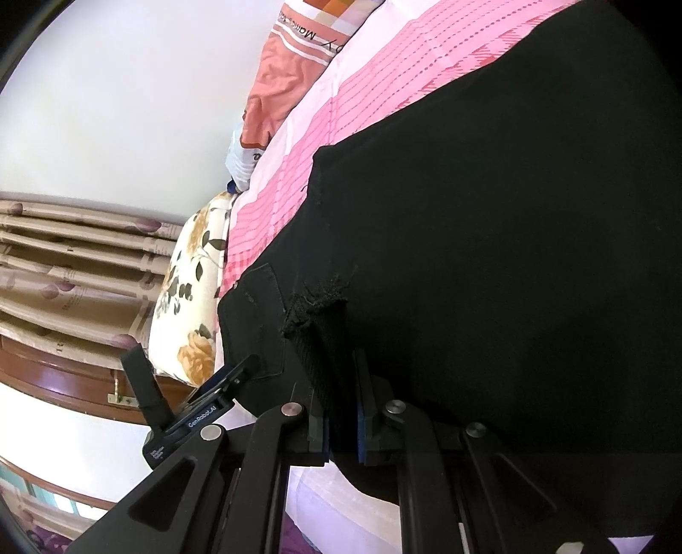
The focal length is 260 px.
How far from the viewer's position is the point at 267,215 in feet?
1.411

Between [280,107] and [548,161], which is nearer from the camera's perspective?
[548,161]

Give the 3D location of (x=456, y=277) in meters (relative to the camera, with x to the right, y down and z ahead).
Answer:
(0.049, -0.004, 0.102)

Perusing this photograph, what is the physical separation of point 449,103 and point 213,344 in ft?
2.411

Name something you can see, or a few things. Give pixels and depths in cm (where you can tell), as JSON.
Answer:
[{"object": "pants", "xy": [512, 214], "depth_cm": 8.2}, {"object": "wooden headboard", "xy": [64, 384]}]

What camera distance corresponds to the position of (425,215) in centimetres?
11.7

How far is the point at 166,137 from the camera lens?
0.615m

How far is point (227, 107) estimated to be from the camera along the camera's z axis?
56.5cm

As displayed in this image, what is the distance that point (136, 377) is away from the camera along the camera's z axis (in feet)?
0.621

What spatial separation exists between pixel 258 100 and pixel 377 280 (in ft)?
1.747

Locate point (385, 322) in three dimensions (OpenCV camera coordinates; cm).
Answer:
(2.3, 1.7, 13.2)

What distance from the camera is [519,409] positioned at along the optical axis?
7.1 centimetres

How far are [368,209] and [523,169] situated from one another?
0.092 m

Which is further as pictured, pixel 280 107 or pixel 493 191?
pixel 280 107

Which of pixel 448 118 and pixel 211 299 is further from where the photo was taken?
pixel 211 299

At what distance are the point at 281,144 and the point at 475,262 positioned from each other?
0.483m

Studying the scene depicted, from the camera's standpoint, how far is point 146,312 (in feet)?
3.159

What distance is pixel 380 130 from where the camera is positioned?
151mm
